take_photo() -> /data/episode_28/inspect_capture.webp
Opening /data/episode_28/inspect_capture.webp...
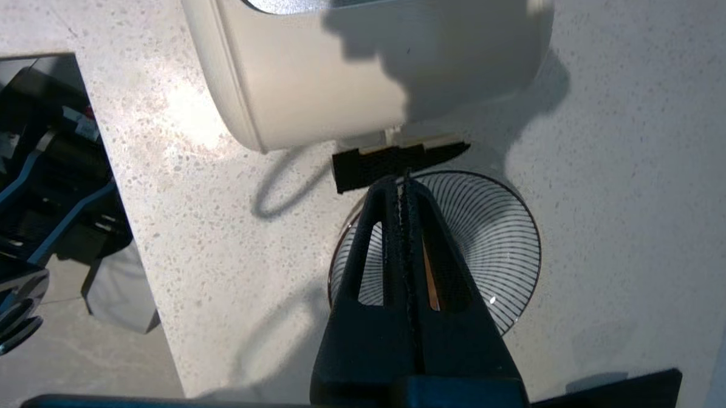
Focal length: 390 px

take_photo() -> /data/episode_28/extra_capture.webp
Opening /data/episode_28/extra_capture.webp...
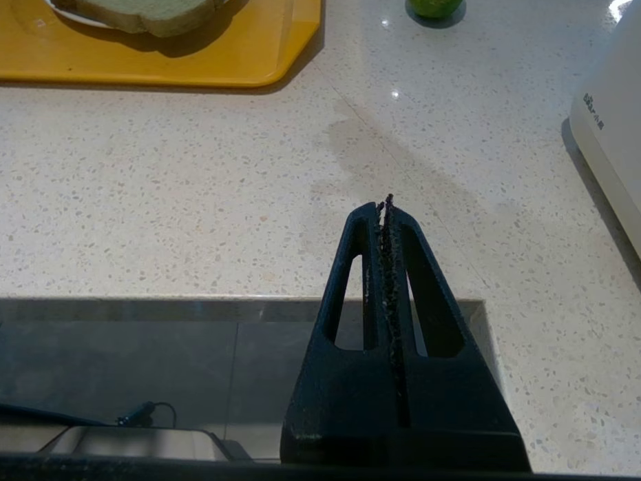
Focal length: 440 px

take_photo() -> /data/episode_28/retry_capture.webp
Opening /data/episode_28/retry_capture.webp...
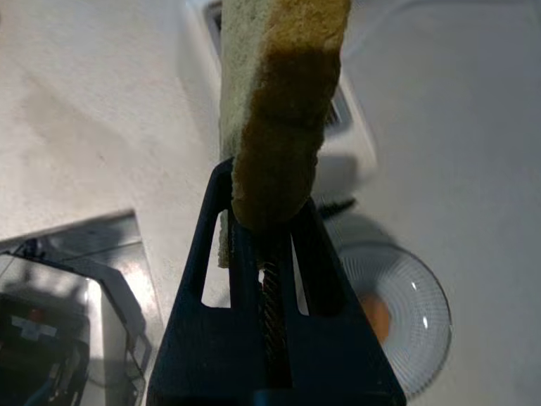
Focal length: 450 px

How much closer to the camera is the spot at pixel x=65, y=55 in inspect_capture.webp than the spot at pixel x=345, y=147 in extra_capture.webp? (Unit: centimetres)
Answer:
10
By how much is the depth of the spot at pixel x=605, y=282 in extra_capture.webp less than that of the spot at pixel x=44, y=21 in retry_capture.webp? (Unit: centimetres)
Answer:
23
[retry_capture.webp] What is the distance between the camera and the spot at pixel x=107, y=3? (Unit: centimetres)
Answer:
54
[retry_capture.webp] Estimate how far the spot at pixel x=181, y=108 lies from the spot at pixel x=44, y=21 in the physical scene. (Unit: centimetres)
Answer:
20
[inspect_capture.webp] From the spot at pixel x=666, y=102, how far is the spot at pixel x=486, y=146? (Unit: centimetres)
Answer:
18
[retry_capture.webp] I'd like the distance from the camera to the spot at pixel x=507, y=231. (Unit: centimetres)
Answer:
62
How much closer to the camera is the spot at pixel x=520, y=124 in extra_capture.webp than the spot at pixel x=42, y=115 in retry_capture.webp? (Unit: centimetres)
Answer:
13
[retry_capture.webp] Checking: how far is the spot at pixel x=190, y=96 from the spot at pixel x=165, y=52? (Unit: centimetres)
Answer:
7
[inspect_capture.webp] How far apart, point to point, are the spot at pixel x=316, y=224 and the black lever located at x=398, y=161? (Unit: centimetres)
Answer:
17
